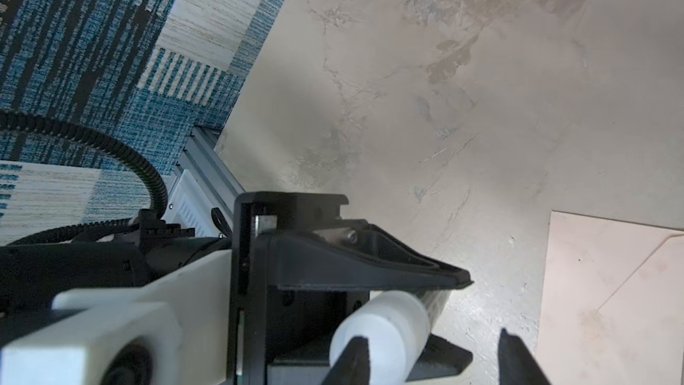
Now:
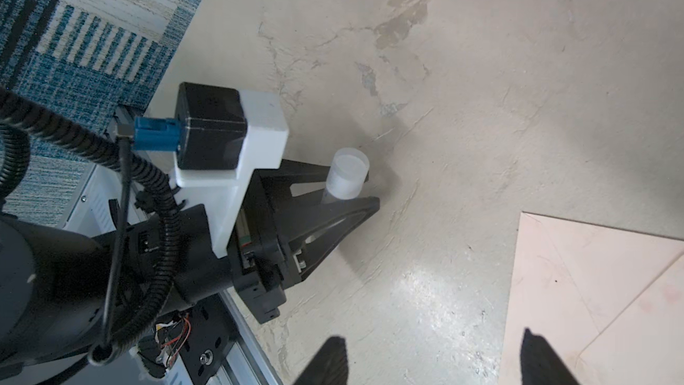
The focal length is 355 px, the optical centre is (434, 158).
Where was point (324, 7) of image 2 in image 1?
[381, 47]
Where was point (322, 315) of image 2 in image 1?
hidden
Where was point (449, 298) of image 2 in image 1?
[498, 275]
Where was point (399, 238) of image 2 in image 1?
[457, 232]
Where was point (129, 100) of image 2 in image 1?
[202, 121]
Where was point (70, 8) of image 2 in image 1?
[162, 50]
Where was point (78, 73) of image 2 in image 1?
[166, 102]
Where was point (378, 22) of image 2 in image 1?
[429, 62]
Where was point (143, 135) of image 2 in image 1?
moved
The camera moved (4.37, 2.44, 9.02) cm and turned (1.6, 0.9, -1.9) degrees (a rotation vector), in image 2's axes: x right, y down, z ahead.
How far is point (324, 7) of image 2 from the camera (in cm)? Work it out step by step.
In image 1: (381, 47)
Lens distortion: small, but non-square pixels can throw off triangulation
Depth ≈ 37.2 cm
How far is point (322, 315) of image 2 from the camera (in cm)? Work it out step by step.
In image 1: hidden, so can't triangulate
Depth ≈ 31.2 cm
